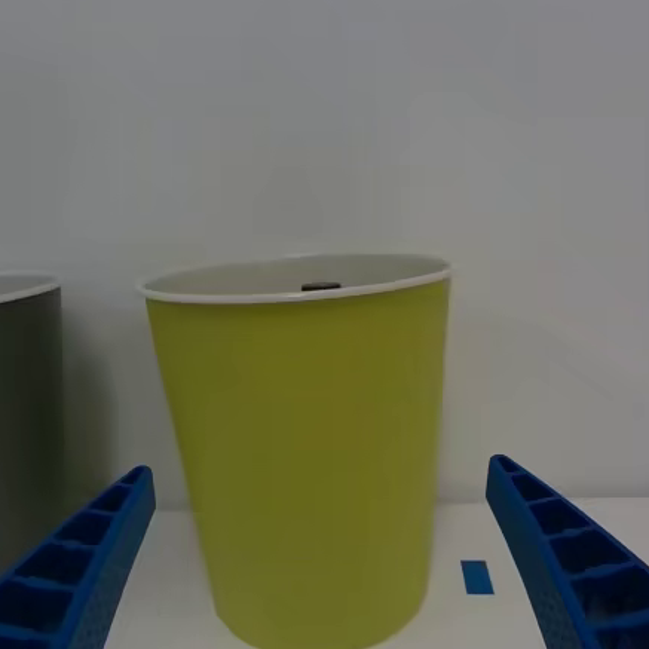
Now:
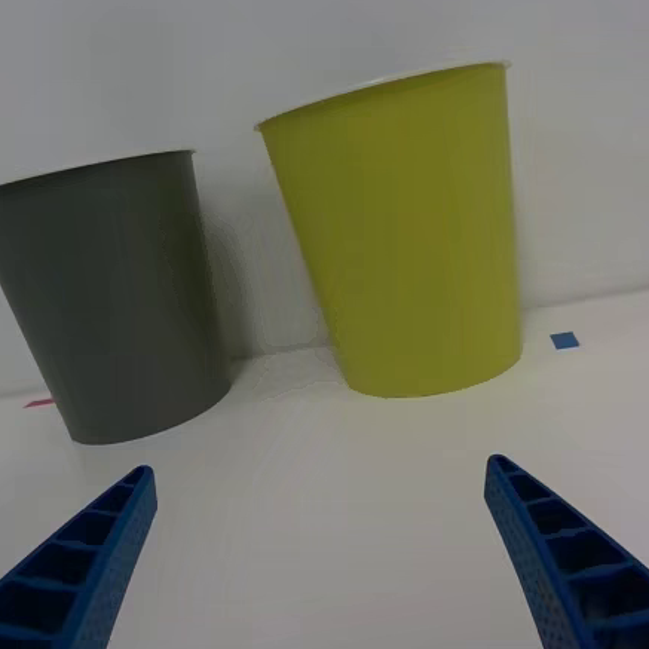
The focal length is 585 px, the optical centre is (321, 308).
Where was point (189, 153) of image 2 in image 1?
[56, 292]
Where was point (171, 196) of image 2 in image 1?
[17, 359]
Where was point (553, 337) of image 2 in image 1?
[464, 567]
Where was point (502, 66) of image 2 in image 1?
[446, 279]
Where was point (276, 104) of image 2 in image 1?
[181, 235]
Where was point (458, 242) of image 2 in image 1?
[370, 489]
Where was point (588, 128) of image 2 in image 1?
[530, 320]
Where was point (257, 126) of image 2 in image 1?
[139, 296]
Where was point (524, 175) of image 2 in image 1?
[455, 359]
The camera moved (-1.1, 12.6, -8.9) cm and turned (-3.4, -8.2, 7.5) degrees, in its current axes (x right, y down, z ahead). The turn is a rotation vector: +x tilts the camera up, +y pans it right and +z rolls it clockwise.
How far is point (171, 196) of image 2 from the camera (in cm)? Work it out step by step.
Same point in image 1: (17, 359)
Lens distortion: small
Corrected for the turn = (17, 359) rotated by (3.4, 8.2, -7.5) degrees = (124, 354)
Disparity in y = 354 - 196 = 158 px
Pixels from centre = 354 - 308 = 46 px
Depth = (focal length * move down - pixels from centre * move ahead) / disparity = (585 * 12.6 - 46 * (-8.9)) / 158 = (7371 - (-409.4)) / 158 = 7780.4 / 158 = 49.2 cm
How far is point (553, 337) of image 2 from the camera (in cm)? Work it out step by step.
Same point in image 1: (464, 567)
Lens distortion: small
Corrected for the turn = (464, 567) rotated by (3.4, 8.2, -7.5) degrees = (584, 512)
Disparity in y = 512 - 337 = 175 px
Pixels from centre = 512 - 308 = 204 px
Depth = (focal length * move down - pixels from centre * move ahead) / disparity = (585 * 12.6 - 204 * (-8.9)) / 175 = (7371 - (-1815.6)) / 175 = 9186.6 / 175 = 52.5 cm
